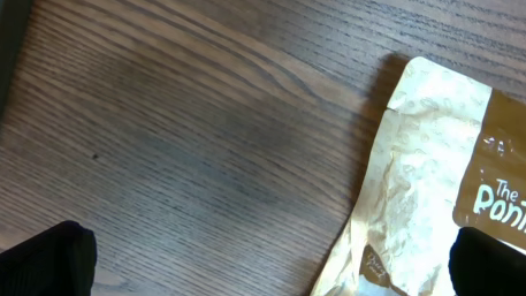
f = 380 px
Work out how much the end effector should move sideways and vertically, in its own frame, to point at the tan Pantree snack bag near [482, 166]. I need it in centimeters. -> right: 10.0, down: 2.7
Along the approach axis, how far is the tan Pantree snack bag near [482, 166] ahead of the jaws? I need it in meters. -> 0.073
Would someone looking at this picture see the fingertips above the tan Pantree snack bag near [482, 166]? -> no
